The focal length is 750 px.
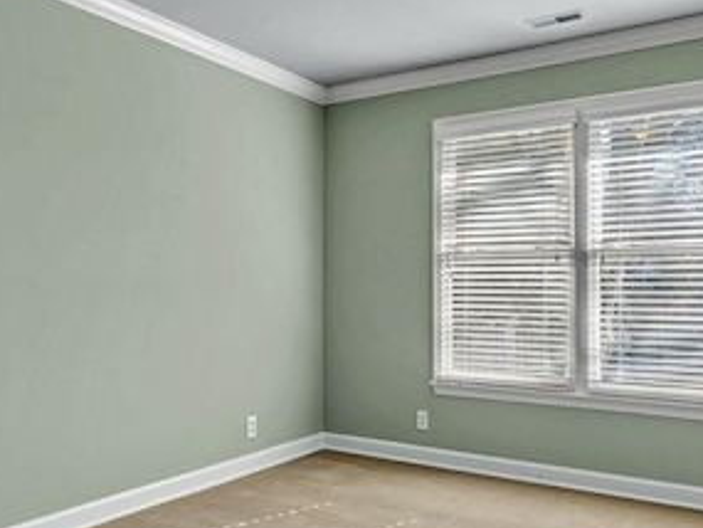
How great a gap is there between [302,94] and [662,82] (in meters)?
2.31

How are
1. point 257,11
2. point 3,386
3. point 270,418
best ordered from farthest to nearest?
point 270,418 > point 257,11 > point 3,386

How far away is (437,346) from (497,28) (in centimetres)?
199

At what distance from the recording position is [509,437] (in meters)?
4.67

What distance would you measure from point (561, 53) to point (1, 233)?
3.22m

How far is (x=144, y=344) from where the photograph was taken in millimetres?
4025

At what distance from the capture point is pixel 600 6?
396cm

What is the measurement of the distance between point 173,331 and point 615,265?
99.8 inches

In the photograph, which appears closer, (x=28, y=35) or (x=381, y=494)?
(x=28, y=35)

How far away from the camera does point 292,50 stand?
4641mm

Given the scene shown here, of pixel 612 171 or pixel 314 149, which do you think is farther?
pixel 314 149

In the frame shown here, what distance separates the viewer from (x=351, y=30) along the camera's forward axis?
4.30 meters

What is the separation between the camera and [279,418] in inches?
198

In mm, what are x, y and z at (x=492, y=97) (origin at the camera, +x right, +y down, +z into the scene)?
(877, -1035, 4804)

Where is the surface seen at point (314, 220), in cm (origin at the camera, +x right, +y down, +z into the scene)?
(-27, -30, 538)

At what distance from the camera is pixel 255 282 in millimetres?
4833

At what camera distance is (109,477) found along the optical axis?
3.79 meters

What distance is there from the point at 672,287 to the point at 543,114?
4.13ft

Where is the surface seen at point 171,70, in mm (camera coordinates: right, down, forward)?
(-1006, -1072, 4247)

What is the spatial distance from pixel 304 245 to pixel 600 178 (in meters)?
2.01

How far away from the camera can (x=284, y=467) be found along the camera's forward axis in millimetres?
4856

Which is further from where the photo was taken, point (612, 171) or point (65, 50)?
point (612, 171)

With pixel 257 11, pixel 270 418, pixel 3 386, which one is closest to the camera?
pixel 3 386
